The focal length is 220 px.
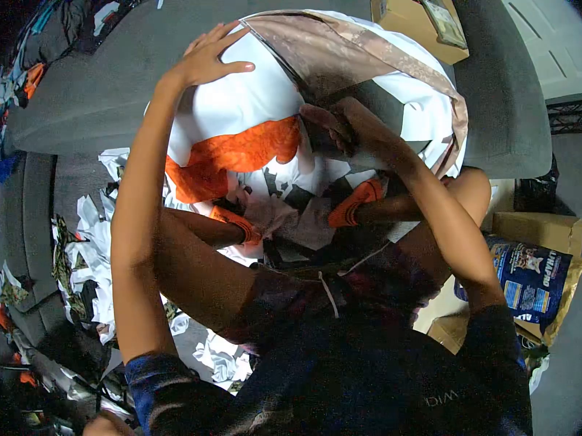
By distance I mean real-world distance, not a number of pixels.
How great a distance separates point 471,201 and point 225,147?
0.559m

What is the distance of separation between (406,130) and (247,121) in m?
0.274

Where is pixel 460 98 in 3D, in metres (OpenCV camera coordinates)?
(0.303, -0.223, 0.275)

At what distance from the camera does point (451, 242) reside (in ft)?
0.773

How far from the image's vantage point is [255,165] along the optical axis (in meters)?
0.607

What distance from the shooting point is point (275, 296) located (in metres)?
0.383

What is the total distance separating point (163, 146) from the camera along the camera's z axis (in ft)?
0.787

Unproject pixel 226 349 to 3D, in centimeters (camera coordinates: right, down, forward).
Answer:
(-26.6, 52.3, 75.5)

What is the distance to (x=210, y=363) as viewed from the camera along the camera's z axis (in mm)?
740

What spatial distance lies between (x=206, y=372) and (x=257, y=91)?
42.80 inches

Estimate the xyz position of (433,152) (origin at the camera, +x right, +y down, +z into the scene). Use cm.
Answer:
(27.1, -12.7, 35.1)

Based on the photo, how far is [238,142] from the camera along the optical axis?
0.428m

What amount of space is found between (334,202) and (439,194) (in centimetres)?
49.0

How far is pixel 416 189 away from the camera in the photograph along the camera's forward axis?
0.849 feet

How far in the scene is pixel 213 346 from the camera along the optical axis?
2.429 feet

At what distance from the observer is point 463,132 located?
30.2 centimetres
